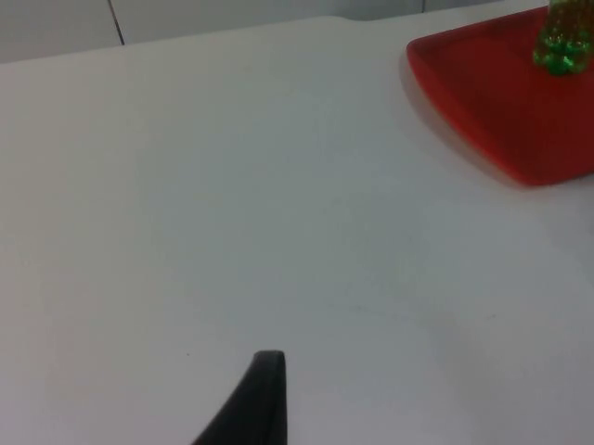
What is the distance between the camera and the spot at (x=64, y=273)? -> about 488 mm
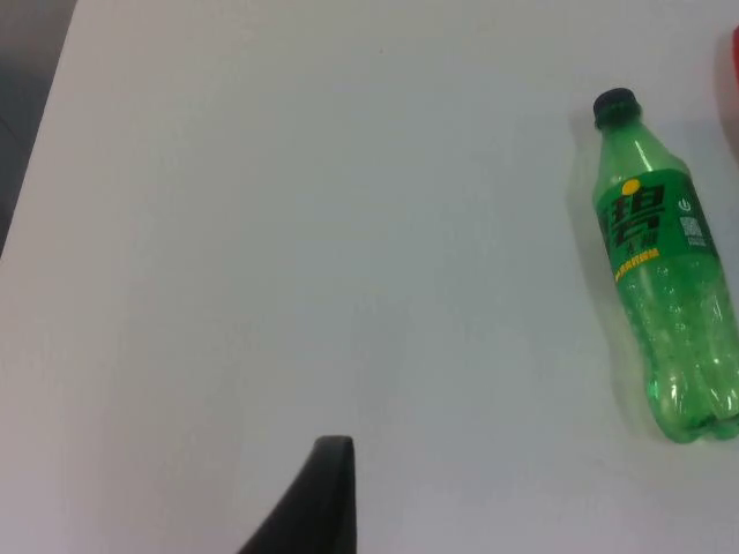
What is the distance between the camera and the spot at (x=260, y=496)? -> about 413 mm
